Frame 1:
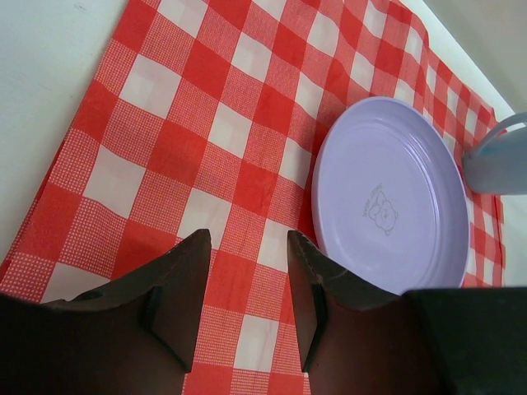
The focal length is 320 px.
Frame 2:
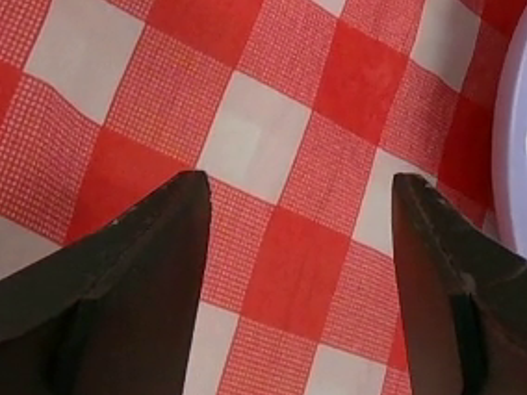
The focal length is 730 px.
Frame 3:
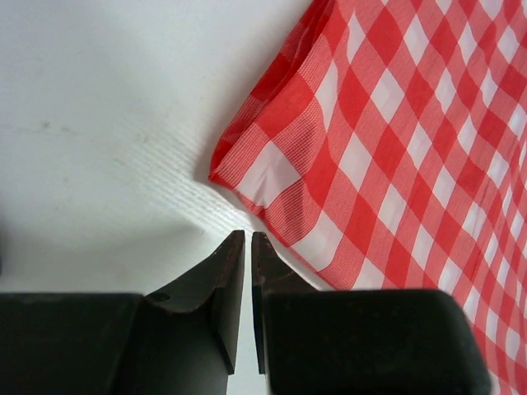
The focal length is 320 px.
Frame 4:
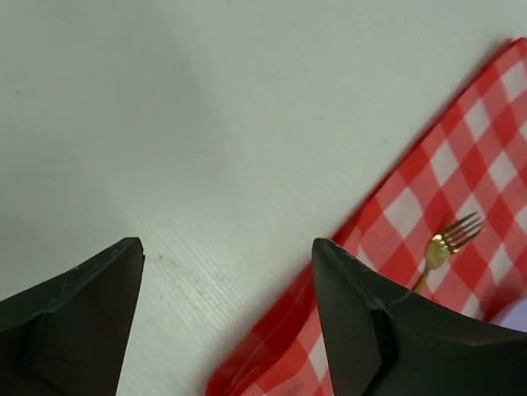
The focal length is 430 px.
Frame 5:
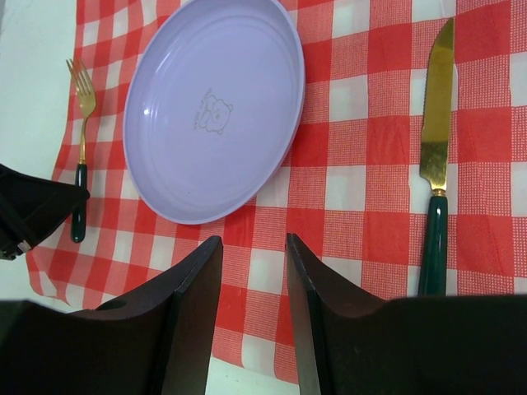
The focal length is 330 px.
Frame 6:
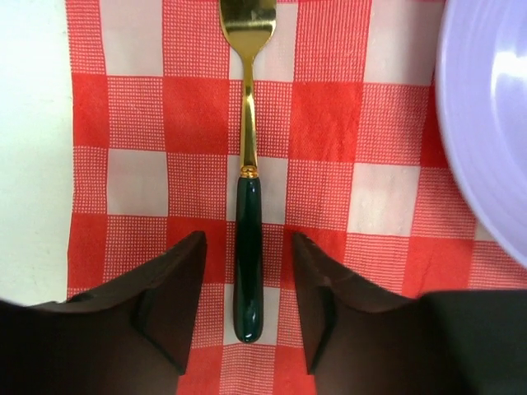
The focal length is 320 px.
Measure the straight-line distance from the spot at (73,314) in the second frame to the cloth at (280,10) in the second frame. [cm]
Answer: My estimate is 15.5 cm.
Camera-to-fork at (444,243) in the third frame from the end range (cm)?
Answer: I'd say 35.1 cm.
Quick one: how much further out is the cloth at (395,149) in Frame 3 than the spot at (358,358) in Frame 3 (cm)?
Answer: My estimate is 22.1 cm.
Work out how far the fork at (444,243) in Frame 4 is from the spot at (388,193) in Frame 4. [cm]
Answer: approx 7.3 cm
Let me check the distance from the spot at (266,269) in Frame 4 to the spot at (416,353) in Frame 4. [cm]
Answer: I get 20.6 cm.
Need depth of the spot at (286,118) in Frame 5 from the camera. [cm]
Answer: The spot at (286,118) in Frame 5 sits about 24.9 cm away.
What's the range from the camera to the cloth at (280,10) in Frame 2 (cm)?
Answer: 21.9 cm from the camera.
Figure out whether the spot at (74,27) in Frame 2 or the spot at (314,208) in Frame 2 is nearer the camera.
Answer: The spot at (74,27) in Frame 2 is closest.
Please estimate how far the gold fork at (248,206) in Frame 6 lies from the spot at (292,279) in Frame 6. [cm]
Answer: Estimated: 4.3 cm.
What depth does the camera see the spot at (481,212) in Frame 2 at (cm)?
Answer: 25.9 cm.
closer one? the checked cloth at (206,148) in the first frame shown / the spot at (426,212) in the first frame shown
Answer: Closer: the checked cloth at (206,148) in the first frame shown
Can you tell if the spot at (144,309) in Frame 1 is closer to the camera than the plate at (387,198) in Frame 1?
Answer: yes
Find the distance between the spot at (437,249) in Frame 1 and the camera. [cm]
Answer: Estimated at 32.3 cm.
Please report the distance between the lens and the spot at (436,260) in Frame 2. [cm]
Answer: Approximately 9.8 cm.
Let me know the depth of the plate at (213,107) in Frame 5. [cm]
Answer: Looks like 29.1 cm.
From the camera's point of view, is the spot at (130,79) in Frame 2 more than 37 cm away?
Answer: no
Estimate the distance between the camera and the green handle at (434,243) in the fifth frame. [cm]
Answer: I'd say 19.1 cm.
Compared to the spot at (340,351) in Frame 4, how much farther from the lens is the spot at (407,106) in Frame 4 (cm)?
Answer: Around 23.1 cm, I think.
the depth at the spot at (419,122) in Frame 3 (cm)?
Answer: Around 26.7 cm.
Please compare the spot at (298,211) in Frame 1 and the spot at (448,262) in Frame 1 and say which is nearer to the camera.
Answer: The spot at (298,211) in Frame 1 is in front.
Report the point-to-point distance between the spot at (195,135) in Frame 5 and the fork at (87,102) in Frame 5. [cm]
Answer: Close to 18.9 cm.
